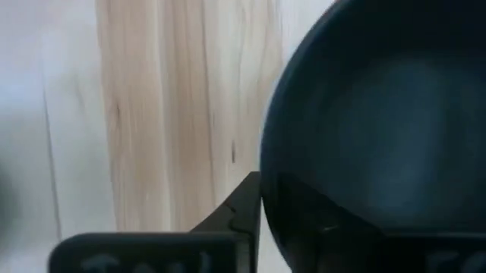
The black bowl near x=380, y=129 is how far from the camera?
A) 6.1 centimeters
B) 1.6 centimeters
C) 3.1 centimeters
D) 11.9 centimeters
D) 11.9 centimeters
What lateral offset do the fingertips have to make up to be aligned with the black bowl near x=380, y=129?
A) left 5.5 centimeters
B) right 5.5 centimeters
B) right 5.5 centimeters
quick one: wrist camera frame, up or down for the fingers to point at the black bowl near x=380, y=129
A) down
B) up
B) up
